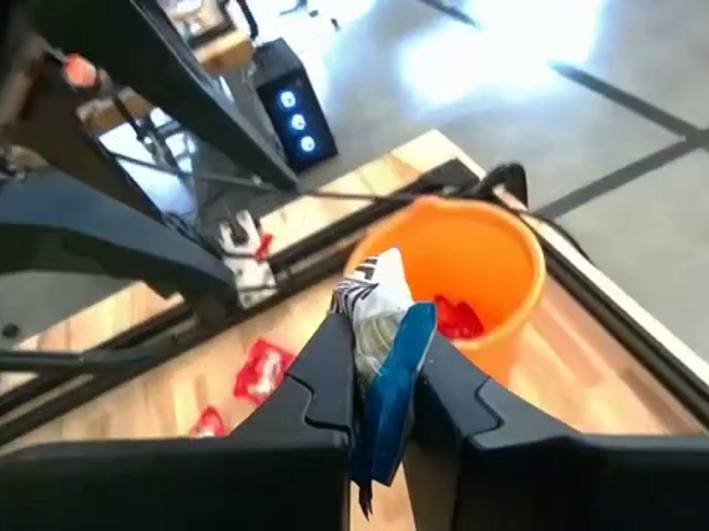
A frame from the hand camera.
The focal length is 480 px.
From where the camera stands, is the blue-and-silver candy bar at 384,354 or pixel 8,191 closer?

The blue-and-silver candy bar at 384,354.

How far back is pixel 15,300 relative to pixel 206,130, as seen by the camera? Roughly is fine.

Around 2251mm.

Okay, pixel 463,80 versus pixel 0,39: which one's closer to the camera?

Pixel 0,39.

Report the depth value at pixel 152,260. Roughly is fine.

Around 142mm.

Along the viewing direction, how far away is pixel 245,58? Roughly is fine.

Around 1381mm.

